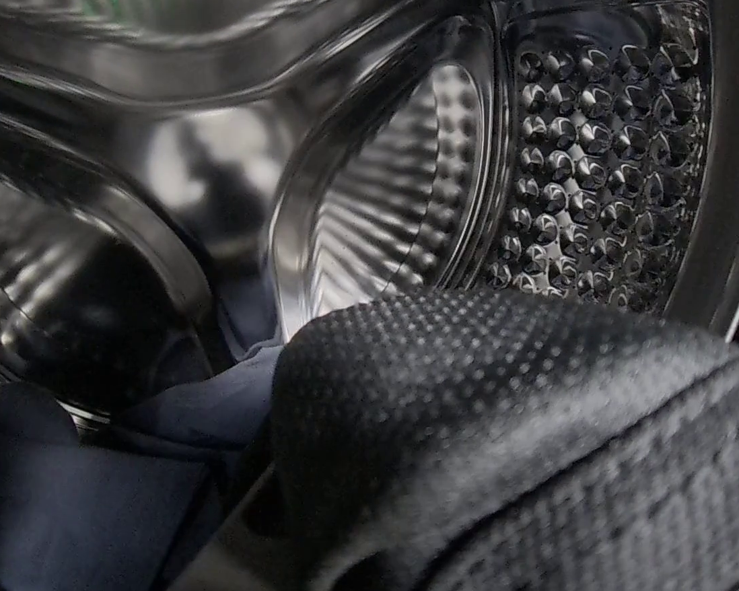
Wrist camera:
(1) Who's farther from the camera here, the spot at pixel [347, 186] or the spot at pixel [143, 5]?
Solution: From the camera's viewpoint, the farther of the spot at pixel [347, 186] and the spot at pixel [143, 5] is the spot at pixel [347, 186].
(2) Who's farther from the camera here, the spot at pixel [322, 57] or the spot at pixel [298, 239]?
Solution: From the camera's viewpoint, the farther of the spot at pixel [322, 57] and the spot at pixel [298, 239] is the spot at pixel [298, 239].
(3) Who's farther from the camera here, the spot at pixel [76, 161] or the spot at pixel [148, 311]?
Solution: From the camera's viewpoint, the farther of the spot at pixel [76, 161] and the spot at pixel [148, 311] is the spot at pixel [148, 311].
